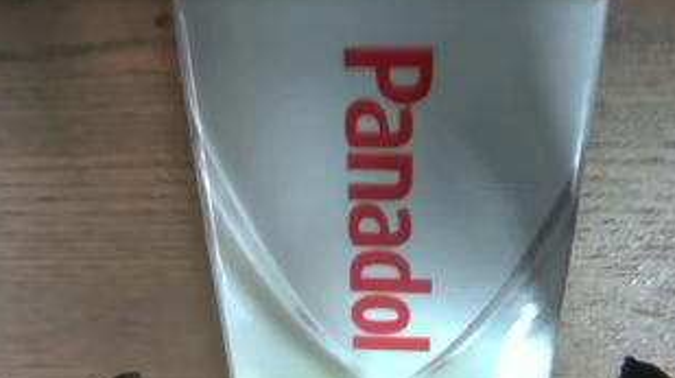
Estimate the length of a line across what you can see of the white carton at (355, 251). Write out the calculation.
Physical size ≈ 5.0 cm
Edges: (210, 251), (569, 251)
Apparent size = 569 − 210 = 359 px
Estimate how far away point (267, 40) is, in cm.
8.8
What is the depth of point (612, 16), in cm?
10.7
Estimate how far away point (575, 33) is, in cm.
8.5
